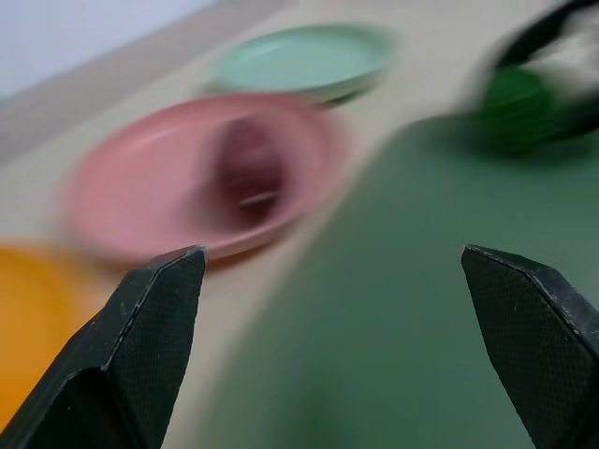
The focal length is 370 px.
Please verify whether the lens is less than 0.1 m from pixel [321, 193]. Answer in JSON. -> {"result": false}
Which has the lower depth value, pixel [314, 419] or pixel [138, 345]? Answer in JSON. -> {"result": "pixel [138, 345]"}
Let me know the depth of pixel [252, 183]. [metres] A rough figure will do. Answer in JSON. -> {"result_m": 0.21}
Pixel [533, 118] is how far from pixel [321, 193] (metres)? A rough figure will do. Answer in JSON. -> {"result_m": 0.13}
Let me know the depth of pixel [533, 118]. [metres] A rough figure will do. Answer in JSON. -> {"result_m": 0.22}
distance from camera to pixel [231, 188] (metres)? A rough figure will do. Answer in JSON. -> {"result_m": 0.21}
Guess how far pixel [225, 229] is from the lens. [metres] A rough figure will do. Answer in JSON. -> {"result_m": 0.23}
